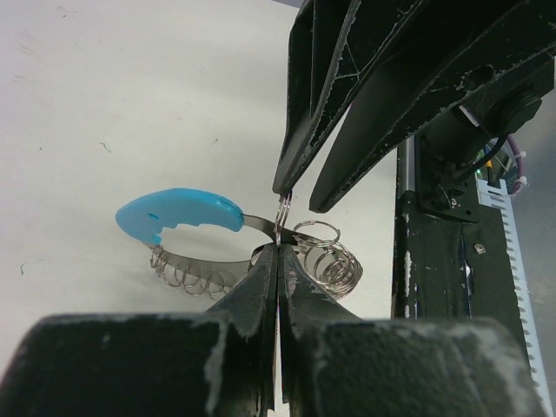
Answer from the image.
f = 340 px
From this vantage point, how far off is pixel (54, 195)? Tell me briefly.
Around 30.2 cm.

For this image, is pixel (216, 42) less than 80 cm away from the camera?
yes

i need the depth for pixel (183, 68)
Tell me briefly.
Close to 42.0 cm.

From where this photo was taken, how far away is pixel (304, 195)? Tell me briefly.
I'd estimate 34.9 cm.

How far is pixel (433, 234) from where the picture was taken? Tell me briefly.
Depth: 35.0 cm.

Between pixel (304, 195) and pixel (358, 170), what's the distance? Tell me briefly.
21.7 cm or so.

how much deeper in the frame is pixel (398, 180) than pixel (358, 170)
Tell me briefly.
Just about 25.7 cm.

